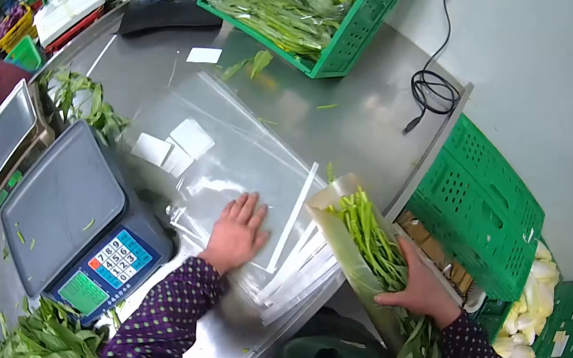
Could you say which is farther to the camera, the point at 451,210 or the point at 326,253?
the point at 451,210

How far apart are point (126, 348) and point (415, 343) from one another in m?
0.42

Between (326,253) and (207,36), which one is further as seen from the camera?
(207,36)

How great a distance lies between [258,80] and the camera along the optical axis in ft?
2.20

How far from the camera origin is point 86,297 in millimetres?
398

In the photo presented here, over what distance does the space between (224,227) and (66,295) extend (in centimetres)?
38.1

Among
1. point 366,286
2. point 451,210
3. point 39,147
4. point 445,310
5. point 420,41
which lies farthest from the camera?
point 420,41

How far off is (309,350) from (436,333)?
0.22 metres

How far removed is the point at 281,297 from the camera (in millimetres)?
495

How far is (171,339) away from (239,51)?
0.70 m

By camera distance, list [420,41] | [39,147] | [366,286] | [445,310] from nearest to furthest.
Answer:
1. [445,310]
2. [366,286]
3. [39,147]
4. [420,41]

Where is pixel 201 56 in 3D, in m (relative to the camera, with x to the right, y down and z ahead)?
(-0.235, -0.343, 0.671)

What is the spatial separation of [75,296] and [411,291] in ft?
2.07

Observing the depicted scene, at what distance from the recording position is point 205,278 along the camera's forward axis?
0.38m

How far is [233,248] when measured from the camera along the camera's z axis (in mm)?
452

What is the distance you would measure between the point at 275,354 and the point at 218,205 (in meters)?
0.31

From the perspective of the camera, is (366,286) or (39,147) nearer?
(366,286)

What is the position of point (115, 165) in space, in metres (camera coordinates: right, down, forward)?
(-0.354, -0.030, 0.482)

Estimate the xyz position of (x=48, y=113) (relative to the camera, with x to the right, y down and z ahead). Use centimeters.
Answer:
(-72.2, -20.7, 56.2)

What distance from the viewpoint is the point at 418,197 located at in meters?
0.72

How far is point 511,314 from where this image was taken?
27.65 inches

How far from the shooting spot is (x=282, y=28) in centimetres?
54.2

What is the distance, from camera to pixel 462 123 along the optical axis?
2.710 ft
